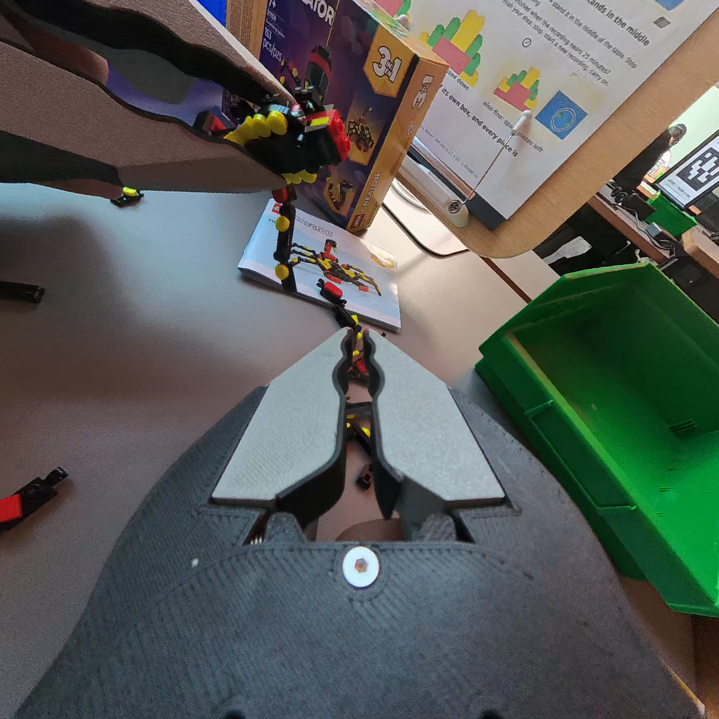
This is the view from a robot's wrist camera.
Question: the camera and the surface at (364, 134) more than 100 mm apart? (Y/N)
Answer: Y

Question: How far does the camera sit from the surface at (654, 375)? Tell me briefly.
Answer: Roughly 379 mm from the viewpoint.

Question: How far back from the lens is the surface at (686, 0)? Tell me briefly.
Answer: 217 mm.

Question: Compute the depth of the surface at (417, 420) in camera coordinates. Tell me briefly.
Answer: Its depth is about 84 mm.

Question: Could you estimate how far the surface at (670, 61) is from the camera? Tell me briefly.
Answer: That's 226 mm.

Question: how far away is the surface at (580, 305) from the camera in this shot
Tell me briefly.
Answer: The surface at (580, 305) sits about 311 mm away.

